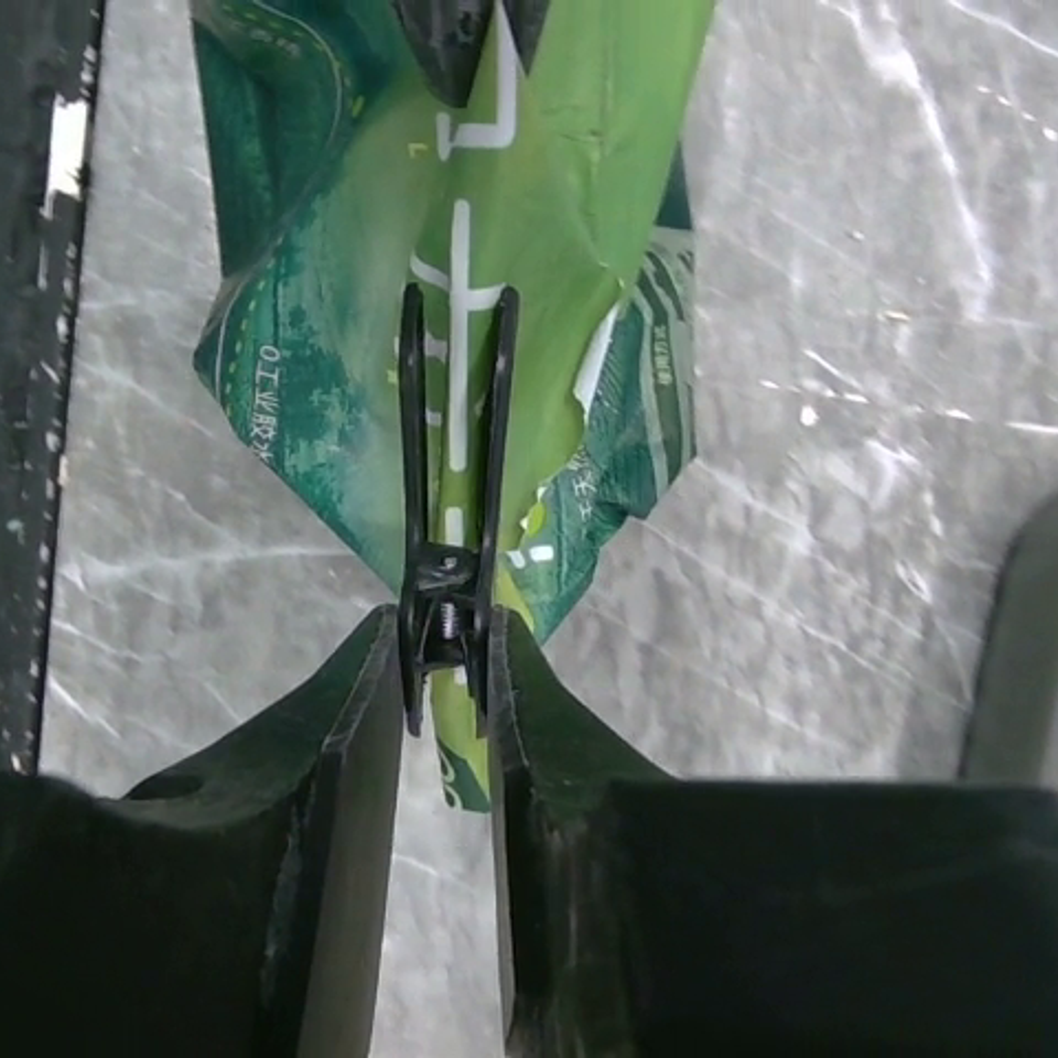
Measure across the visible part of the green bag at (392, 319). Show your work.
Real size ≈ 12.1 cm
Endpoints: (210, 319), (691, 319)
Size in pixels = 691 - 210 = 481 px
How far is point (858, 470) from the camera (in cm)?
31.4
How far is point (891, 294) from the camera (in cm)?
30.6
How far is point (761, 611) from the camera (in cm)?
31.9
